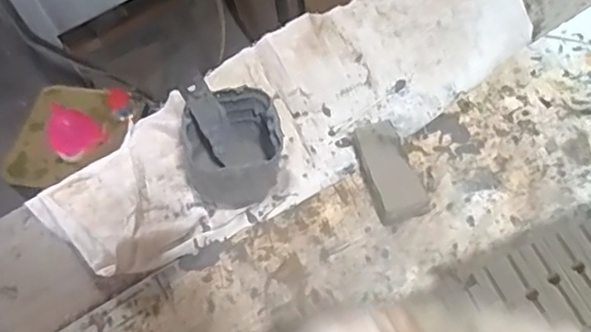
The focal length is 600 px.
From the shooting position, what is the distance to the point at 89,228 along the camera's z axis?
1.423 ft

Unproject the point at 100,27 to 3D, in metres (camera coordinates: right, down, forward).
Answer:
(-0.570, -0.404, 1.769)

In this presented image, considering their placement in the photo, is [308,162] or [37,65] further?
[37,65]

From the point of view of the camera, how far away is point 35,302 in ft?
1.358

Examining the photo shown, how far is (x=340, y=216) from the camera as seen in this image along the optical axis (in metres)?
0.420

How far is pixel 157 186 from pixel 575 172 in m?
0.301

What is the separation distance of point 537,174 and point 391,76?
131 millimetres

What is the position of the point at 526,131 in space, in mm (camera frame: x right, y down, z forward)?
(170, -25, 438)

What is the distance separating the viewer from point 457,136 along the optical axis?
17.37 inches

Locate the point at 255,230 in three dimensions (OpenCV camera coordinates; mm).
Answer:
(-28, 45, 418)

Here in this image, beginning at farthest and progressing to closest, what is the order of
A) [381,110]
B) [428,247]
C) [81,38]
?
[81,38], [381,110], [428,247]

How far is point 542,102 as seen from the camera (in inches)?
17.66

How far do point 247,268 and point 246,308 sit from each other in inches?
1.07

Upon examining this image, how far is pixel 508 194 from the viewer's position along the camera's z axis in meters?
0.415

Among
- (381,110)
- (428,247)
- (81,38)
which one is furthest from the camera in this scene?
(81,38)

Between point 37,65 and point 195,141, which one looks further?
point 37,65

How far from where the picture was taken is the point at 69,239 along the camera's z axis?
0.430m

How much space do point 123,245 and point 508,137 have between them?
0.925 ft

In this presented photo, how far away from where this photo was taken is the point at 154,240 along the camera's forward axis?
16.02 inches

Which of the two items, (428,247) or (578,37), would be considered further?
(578,37)

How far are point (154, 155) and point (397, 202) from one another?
7.62 inches

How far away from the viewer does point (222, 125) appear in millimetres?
406
